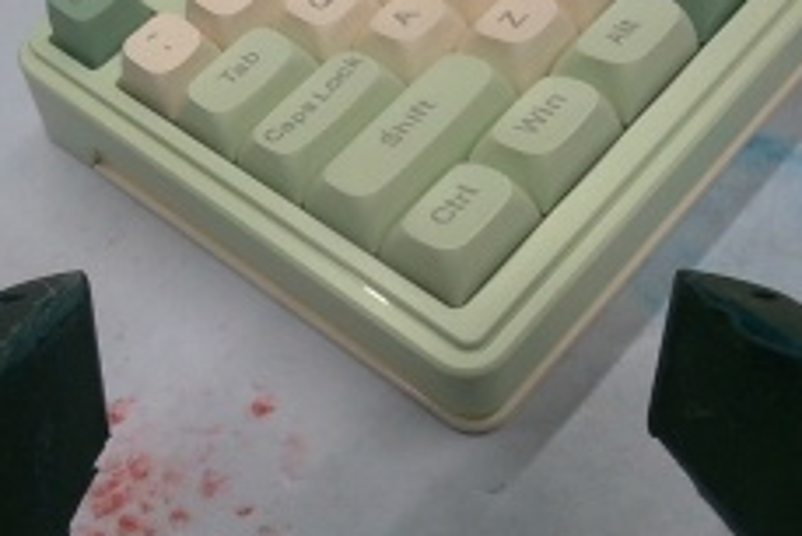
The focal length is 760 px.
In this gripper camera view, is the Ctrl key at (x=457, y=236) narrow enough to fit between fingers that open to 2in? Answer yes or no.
yes

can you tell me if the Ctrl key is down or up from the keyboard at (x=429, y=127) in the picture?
down

